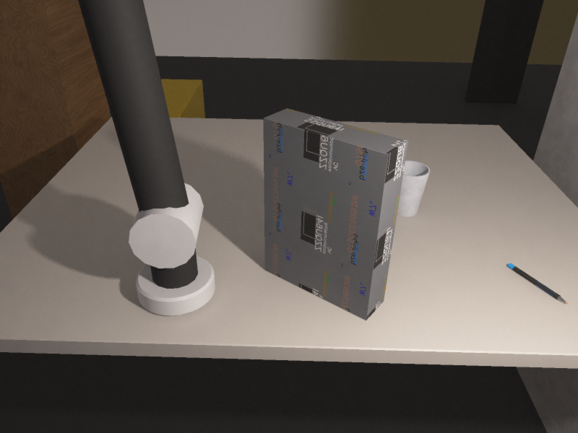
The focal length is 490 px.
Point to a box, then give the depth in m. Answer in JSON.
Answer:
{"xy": [331, 207], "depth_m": 0.692}

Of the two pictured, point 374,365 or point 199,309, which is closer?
point 199,309

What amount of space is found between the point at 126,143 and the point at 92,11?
159 millimetres

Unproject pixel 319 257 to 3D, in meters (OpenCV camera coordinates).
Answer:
(0.047, 0.062, 0.748)

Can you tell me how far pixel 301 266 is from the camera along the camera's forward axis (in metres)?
0.782

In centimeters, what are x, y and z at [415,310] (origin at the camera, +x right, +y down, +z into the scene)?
(19.7, 14.7, 76.4)

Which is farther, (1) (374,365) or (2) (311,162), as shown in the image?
(1) (374,365)

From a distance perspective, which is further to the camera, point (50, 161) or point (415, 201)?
point (50, 161)

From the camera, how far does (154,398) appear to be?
1495 millimetres

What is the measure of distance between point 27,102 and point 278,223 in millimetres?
1172

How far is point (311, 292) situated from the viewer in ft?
2.605

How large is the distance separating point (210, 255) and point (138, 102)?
0.356 meters

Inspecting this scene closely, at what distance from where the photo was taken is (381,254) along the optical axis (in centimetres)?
69.8

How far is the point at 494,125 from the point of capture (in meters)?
1.465

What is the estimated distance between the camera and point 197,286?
2.467ft

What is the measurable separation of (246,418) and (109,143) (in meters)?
0.874

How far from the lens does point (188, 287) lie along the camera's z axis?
749 millimetres

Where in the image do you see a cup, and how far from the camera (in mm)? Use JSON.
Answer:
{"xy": [412, 187], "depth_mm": 962}

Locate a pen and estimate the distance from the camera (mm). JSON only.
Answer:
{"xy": [536, 283], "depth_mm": 817}

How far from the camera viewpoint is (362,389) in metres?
1.538
